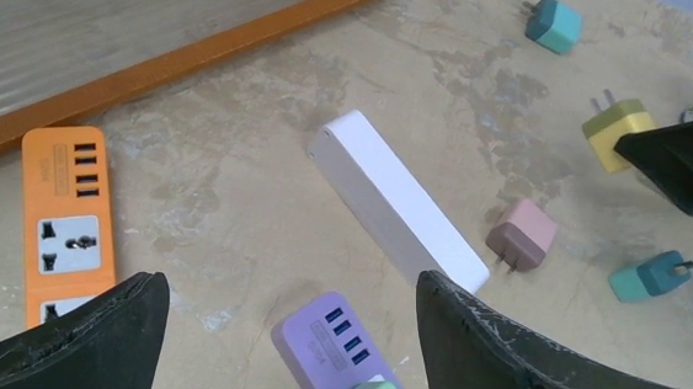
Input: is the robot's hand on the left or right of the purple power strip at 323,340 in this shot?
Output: left
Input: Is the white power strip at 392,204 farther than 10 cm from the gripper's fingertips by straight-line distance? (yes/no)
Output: yes
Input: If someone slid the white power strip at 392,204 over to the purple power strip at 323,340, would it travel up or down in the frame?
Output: down
